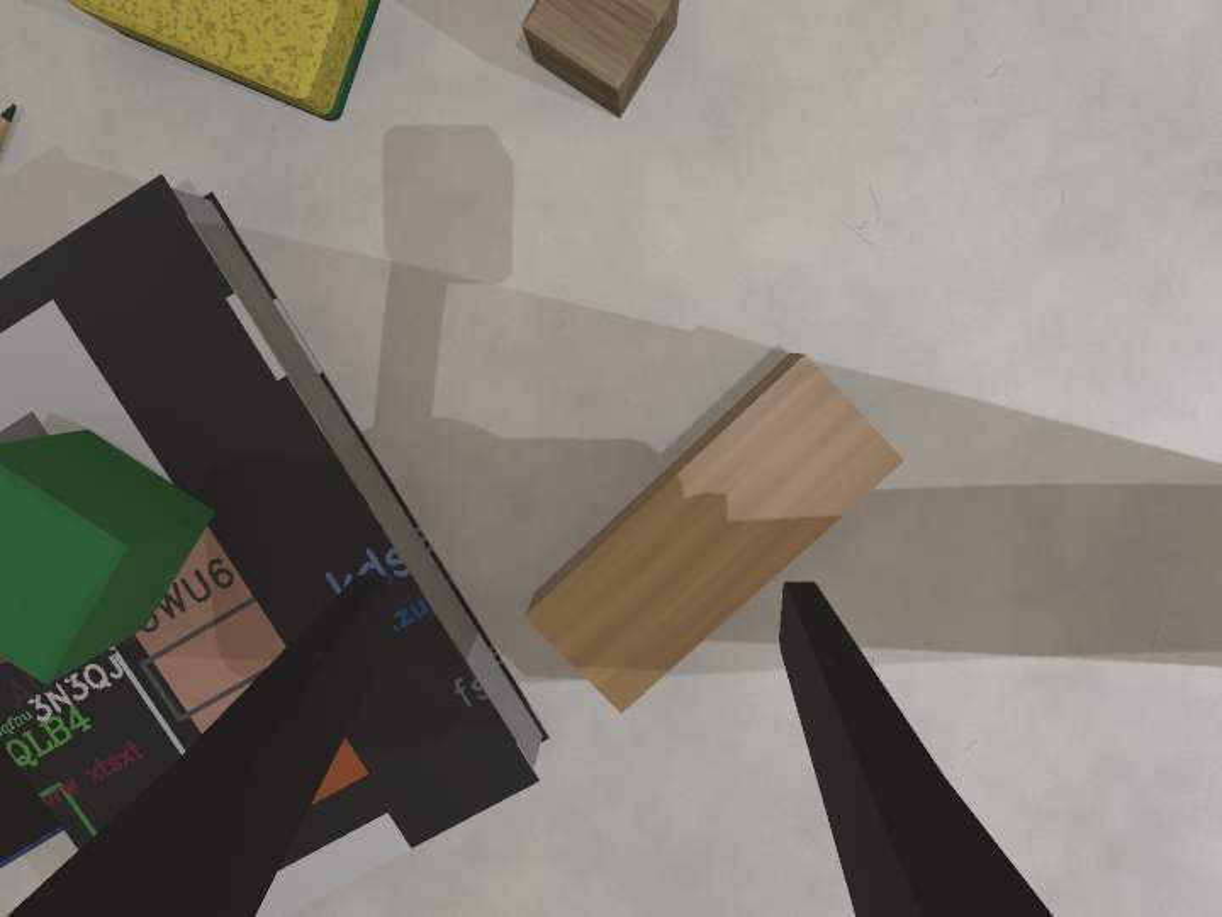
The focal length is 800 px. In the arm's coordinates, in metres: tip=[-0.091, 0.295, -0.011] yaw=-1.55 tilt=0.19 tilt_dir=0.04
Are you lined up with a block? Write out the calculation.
Block: at (711, 530)
Going straight down, the gripper lands at: (602, 520)
Offset right in the image ≈ 0.031 m
Offset up in the image ≈ 0.002 m
Image right, in the arm's axes = (cos(yaw), sin(yaw)) = (cos(-1.55), sin(-1.55)) = (0.021, -1.000)
Image up, in the arm's axes = (-sin(yaw), cos(yaw)) = (1.000, 0.021)
Move = offset right × image right + offset up × image up = 0.031 × (0.021, -1.000) + 0.002 × (1.000, 0.021) = (0.003, -0.031) m
Target = tip + move = (-0.091, 0.295) + (0.003, -0.031) = (-0.088, 0.264) m
Distance to move = √(0.003² + (-0.031)²) = 0.031 m
Lined up (within 0.02 m)? 0.031 ≥ 0.02, so no
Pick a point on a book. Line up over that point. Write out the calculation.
Book: at (277, 545)
Going straight down, the gripper lands at: (602, 520)
Offset right in the image ≈ -0.090 m
Offset up in the image ≈ -0.003 m
Image right, in the arm's axes = (cos(yaw), sin(yaw)) = (cos(-1.55), sin(-1.55)) = (0.021, -1.000)
Image up, in the arm's axes = (-sin(yaw), cos(yaw)) = (1.000, 0.021)
Move = offset right × image right + offset up × image up = -0.090 × (0.021, -1.000) + (-0.003) × (1.000, 0.021) = (-0.005, 0.090) m
Target = tip + move = (-0.091, 0.295) + (-0.005, 0.090) = (-0.096, 0.385) m
Distance to move = √((-0.005)² + 0.090²) = 0.090 m
Lined up already (within 0.02 m)? 0.090 ≥ 0.02, so no
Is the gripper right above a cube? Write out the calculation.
Cube: at (84, 549)
Going straight down, the gripper lands at: (602, 520)
Offset right in the image ≈ -0.116 m
Offset up in the image ≈ 0.006 m (as if seen from straight overhead; perspective puts the point's pixel below the landing spot)
Image right, in the arm's axes = (cos(yaw), sin(yaw)) = (cos(-1.55), sin(-1.55)) = (0.021, -1.000)
Image up, in the arm's axes = (-sin(yaw), cos(yaw)) = (1.000, 0.021)
Move = offset right × image right + offset up × image up = -0.116 × (0.021, -1.000) + 0.006 × (1.000, 0.021) = (0.004, 0.116) m
Target = tip + move = (-0.091, 0.295) + (0.004, 0.116) = (-0.087, 0.411) m
Distance to move = √(0.004² + 0.116²) = 0.116 m
Lined up (within 0.02 m)? 0.116 ≥ 0.02, so no
